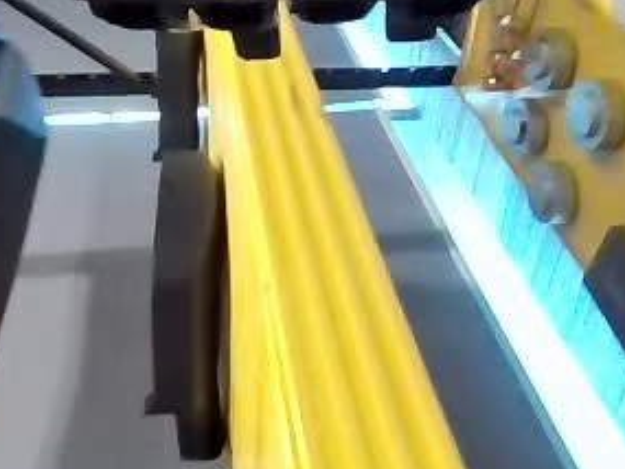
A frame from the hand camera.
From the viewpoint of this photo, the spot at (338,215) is 0.230 m away.
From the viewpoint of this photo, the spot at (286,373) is 0.182 m away.
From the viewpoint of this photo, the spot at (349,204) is 0.235 m away.
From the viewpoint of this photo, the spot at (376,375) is 0.186 m away.
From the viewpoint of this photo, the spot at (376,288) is 0.208 m away.
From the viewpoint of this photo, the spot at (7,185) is 0.069 m away.
